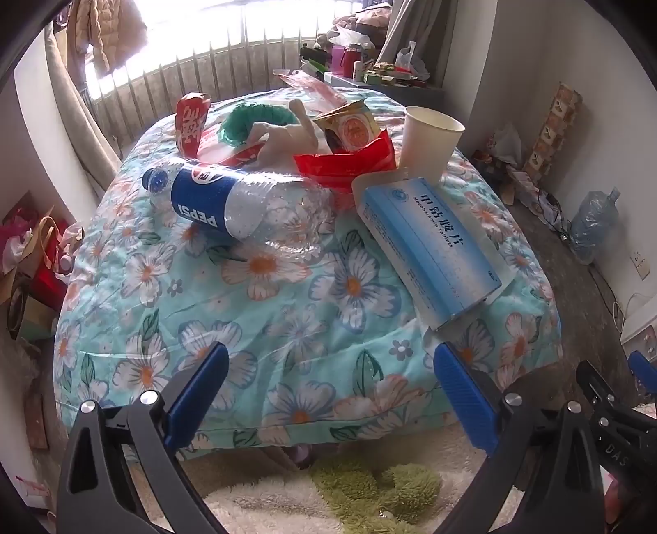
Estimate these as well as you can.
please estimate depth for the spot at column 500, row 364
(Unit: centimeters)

About 18 cm

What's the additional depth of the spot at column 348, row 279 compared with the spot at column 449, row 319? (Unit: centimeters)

About 4 cm

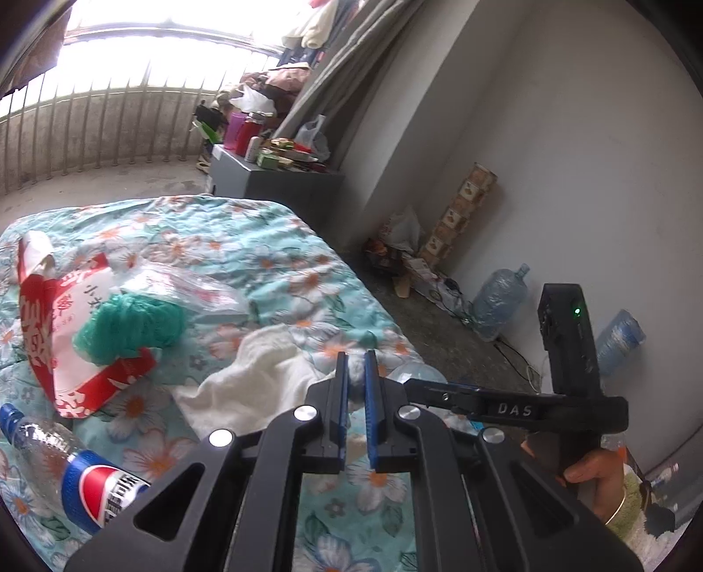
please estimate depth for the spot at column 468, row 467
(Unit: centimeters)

About 6 cm

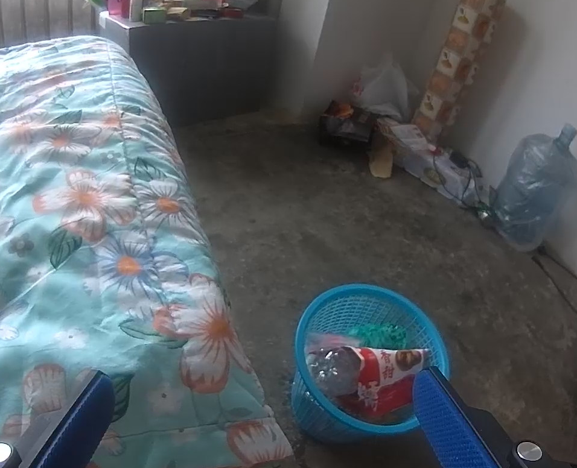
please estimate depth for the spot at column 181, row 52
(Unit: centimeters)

About 109 cm

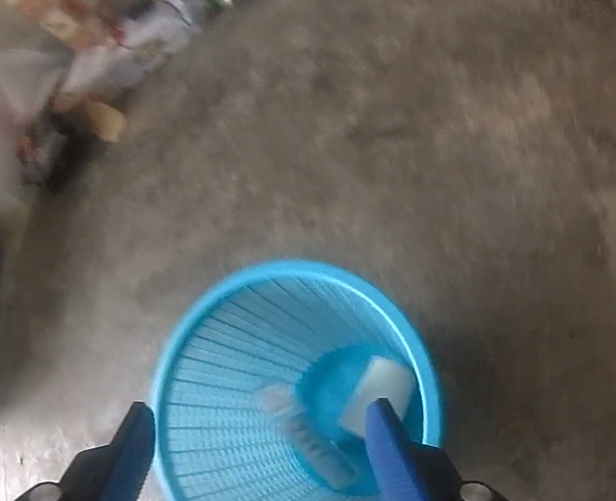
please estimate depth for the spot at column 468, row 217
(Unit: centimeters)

About 54 cm

